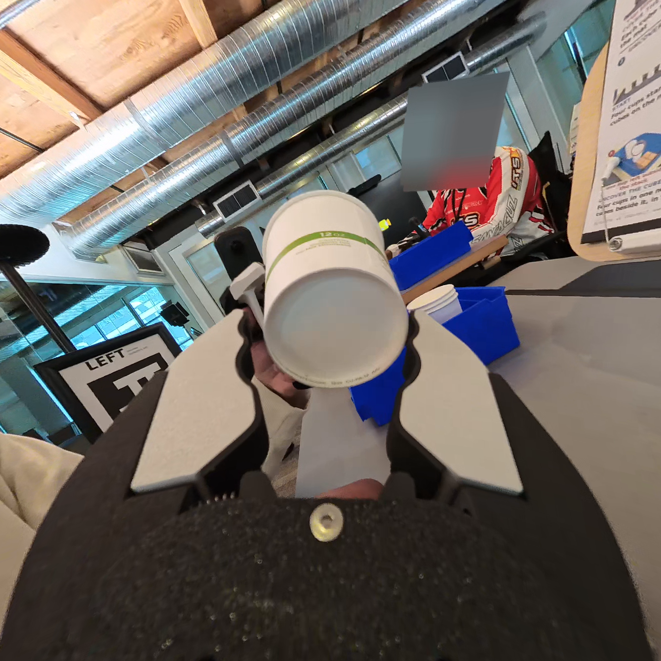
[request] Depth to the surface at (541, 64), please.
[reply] 461.2 centimeters
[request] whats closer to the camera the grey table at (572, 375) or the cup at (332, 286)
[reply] The cup
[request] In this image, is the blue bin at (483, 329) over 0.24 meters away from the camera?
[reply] Yes
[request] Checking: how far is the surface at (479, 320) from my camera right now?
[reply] 42.8 centimeters
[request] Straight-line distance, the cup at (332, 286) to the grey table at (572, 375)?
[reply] 37.6 centimeters
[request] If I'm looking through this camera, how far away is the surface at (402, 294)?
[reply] 85.0 centimeters
